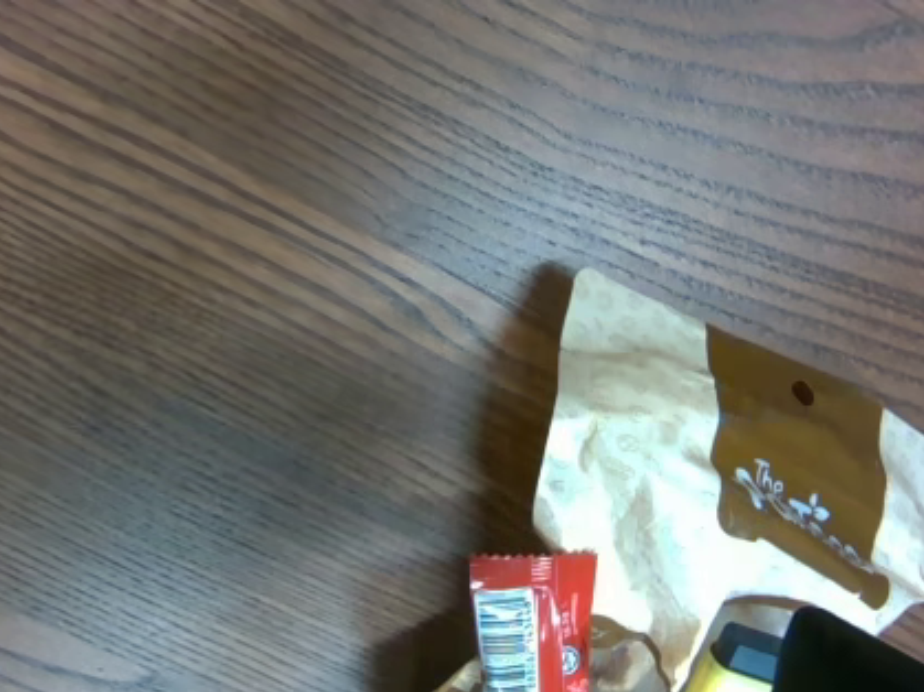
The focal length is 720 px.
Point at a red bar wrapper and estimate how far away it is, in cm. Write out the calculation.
Pixel: (532, 591)
Opposite edges: (484, 673), (587, 673)
Span in the image = 587 - 484 = 103 px
True span: about 2.8 cm
Depth = focal length * true span / span in the image = 720 * 2.8 / 103 = 19.6 cm
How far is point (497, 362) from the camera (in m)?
0.220
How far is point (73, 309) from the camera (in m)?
0.212
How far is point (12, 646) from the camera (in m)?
0.237
